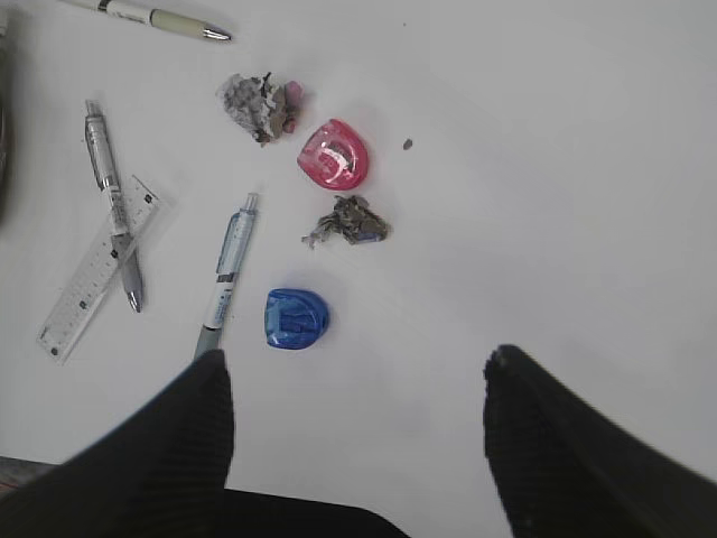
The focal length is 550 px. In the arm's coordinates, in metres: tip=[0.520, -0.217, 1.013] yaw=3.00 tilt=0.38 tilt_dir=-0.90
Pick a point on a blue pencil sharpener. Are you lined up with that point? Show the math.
Blue pencil sharpener: at (297, 314)
Spot straight below the gripper: (449, 228)
Gap right in the image: about -0.092 m
Gap up in the image: about -0.056 m
Image right, in the arm's axes = (cos(yaw), sin(yaw)) = (cos(3.00), sin(3.00)) = (-0.990, 0.141)
Image up, in the arm's axes = (-sin(yaw), cos(yaw)) = (-0.141, -0.990)
Move = gap right * image right + gap up * image up = -0.092 * (-0.990, 0.141) + (-0.056) * (-0.141, -0.990) = (0.099, 0.042) m
Target = tip + move = (0.520, -0.217) + (0.099, 0.042) = (0.619, -0.175) m
Length of the move = sqrt(0.099^2 + 0.042^2) = 0.108 m
Lined up (within 0.02 m)? 0.108 >= 0.02, so no
